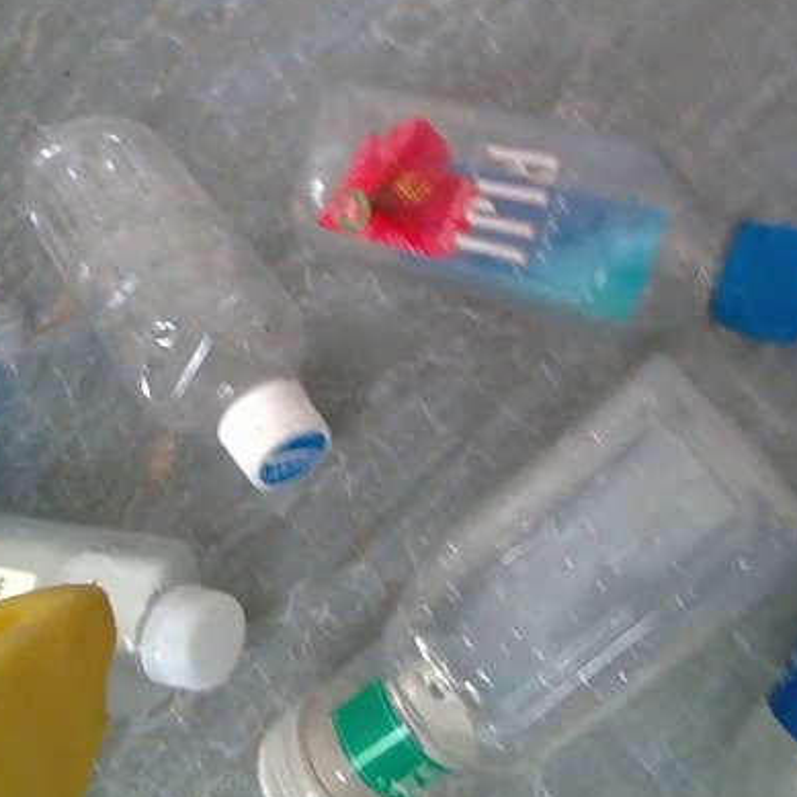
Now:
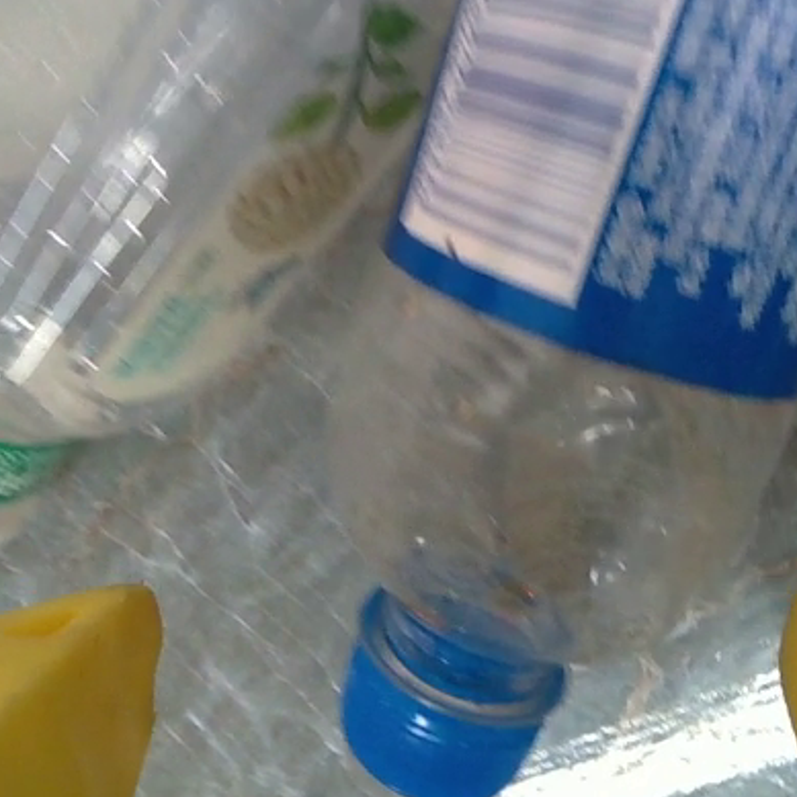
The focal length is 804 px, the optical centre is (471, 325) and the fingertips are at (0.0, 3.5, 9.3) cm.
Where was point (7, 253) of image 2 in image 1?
[547, 678]
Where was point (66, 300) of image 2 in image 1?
[573, 711]
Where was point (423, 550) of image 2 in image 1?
out of view
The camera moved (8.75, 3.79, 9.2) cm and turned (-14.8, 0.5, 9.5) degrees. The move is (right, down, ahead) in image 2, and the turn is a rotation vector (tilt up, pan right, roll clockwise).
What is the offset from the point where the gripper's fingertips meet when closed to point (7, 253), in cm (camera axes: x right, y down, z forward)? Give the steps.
Match in image 1: (547, 678)
Lens distortion: small
Corrected for the turn = (547, 678) rotated by (14.8, -0.5, -9.5) degrees = (571, 437)
Shift in x = 571 - 7 = 564 px
Pixels from centre = 571 - 471 = 100 px
Depth = (focal length * move right - pixels from centre * move ahead) / shift = (804 * 8.75 - 100 * 9.2) / 564 = (7035 - 920) / 564 = 6115 / 564 = 10.8 cm
Right of the camera = (x - centre x) * depth / focal length = (7 - 471) * 10.8 / 804 = -6.2 cm
Down from the camera = (y - centre y) * depth / focal length = (253 - 325) * 10.8 / 804 = -1.0 cm
Offset = (right, down, depth) - fingertips = (-6.2, -1.0, 10.8) - (0.0, 3.5, 9.3) = (-6.2, -4.5, 1.5) cm
Would closing now pinch that exact spot? no
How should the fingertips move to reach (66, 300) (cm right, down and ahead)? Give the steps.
Match in image 1: (573, 711)
Lens distortion: small
Corrected for the turn = (573, 711) rotated by (14.8, -0.5, -9.5) degrees = (599, 460)
Shift in x = 599 - 66 = 533 px
Pixels from centre = 599 - 471 = 128 px
Depth = (focal length * move right - pixels from centre * move ahead) / shift = (804 * 8.75 - 128 * 9.2) / 533 = (7035 - 1177.6) / 533 = 5857.4 / 533 = 11.0 cm
Right of the camera = (x - centre x) * depth / focal length = (66 - 471) * 11.0 / 804 = -5.5 cm
Down from the camera = (y - centre y) * depth / focal length = (300 - 325) * 11.0 / 804 = -0.3 cm
Offset = (right, down, depth) - fingertips = (-5.5, -0.3, 11.0) - (0.0, 3.5, 9.3) = (-5.5, -3.8, 1.7) cm
Would closing now pinch that exact spot? no
